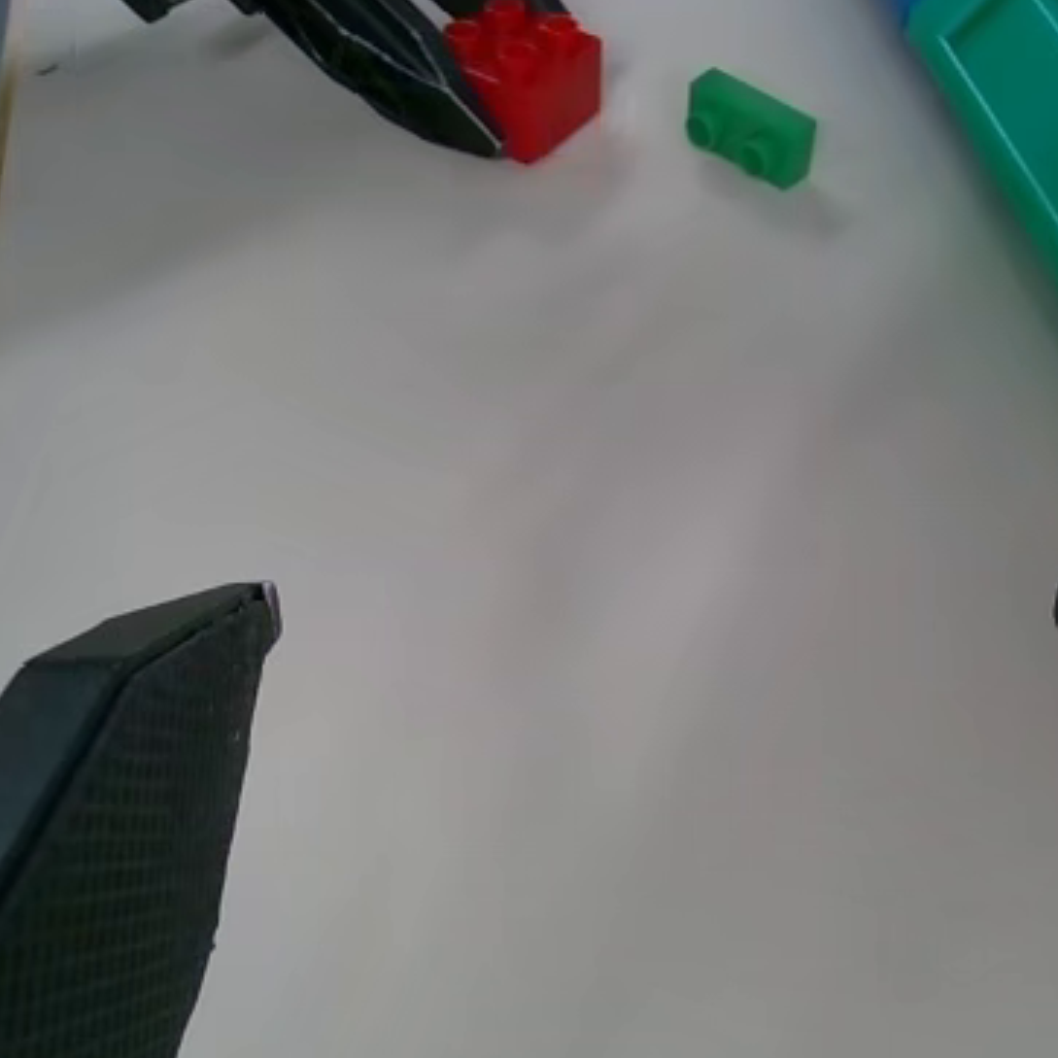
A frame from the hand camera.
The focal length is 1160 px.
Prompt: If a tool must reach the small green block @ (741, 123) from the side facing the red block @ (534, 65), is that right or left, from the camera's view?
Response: left

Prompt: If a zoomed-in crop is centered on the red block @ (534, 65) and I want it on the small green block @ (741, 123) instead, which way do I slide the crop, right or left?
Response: right

